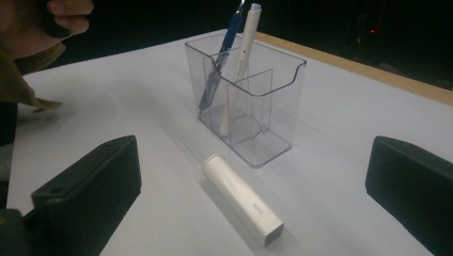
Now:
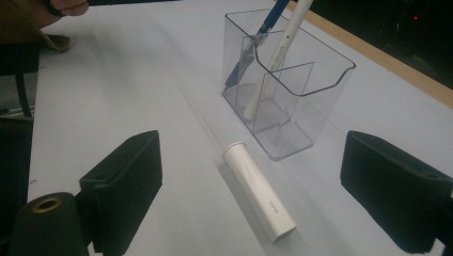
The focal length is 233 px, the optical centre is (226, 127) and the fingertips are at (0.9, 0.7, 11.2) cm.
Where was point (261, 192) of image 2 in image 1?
[243, 197]
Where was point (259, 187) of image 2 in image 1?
[240, 192]
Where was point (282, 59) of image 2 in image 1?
[243, 71]
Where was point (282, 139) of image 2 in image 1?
[259, 146]
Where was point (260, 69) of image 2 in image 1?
[223, 83]
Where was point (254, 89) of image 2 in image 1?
[225, 105]
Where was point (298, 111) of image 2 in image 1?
[269, 118]
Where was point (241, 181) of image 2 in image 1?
[223, 191]
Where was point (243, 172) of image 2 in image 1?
[223, 181]
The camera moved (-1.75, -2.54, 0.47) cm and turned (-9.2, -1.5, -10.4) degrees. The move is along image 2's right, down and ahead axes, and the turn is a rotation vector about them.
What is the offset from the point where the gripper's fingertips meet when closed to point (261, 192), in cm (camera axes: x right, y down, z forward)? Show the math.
Same point in image 1: (243, 197)
Lens distortion: small
Without the rotation = (243, 197) rotated by (9.2, 1.5, 10.4) degrees = (239, 160)
Disparity in y = 160 - 192 = -32 px
Pixels from centre = 160 - 127 = 33 px
Depth = (focal length * move down - pixels from centre * move ahead) / disparity = (233 * (-2.54) - 33 * 0.47) / (-32) = (-591.82 - 15.51) / (-32) = -607.33 / (-32) = 19.0 cm
Right of the camera = (x - centre x) * depth / focal length = (261 - 226) * 19.0 / 233 = 2.9 cm
Down from the camera = (y - centre y) * depth / focal length = (192 - 127) * 19.0 / 233 = 5.3 cm
From the fingertips = (right, down, depth) - fingertips = (2.9, 5.3, 19.0) - (0.9, 0.7, 11.2) = (2.0, 4.6, 7.8) cm
Is that point where the fingertips would close? no
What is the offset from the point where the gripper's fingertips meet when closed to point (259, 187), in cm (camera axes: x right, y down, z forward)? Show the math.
Same point in image 1: (240, 192)
Lens distortion: small
Without the rotation = (240, 192) rotated by (9.2, 1.5, 10.4) degrees = (237, 155)
Disparity in y = 155 - 187 = -32 px
Pixels from centre = 155 - 127 = 28 px
Depth = (focal length * move down - pixels from centre * move ahead) / disparity = (233 * (-2.54) - 28 * 0.47) / (-32) = (-591.82 - 13.16) / (-32) = -604.98 / (-32) = 18.9 cm
Right of the camera = (x - centre x) * depth / focal length = (259 - 226) * 18.9 / 233 = 2.7 cm
Down from the camera = (y - centre y) * depth / focal length = (187 - 127) * 18.9 / 233 = 4.9 cm
From the fingertips = (right, down, depth) - fingertips = (2.7, 4.9, 18.9) - (0.9, 0.7, 11.2) = (1.8, 4.2, 7.7) cm
Is that point where the fingertips would close? no
